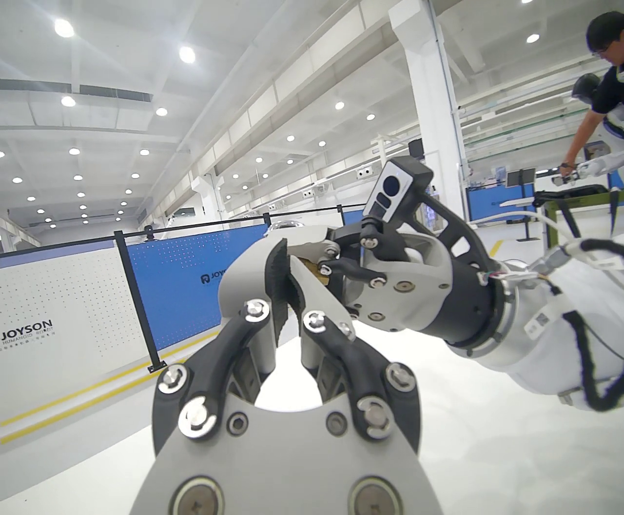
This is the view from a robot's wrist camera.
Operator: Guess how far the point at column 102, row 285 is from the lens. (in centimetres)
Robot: Depth: 170.2cm.
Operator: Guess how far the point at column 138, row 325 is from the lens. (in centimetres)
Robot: Depth: 184.4cm.
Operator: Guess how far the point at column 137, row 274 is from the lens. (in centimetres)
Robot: Depth: 185.8cm.
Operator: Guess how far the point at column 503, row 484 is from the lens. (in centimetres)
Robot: Depth: 20.6cm.
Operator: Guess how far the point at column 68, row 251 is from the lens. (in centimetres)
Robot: Depth: 157.5cm.
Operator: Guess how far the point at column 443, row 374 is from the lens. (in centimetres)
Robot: Depth: 38.7cm.
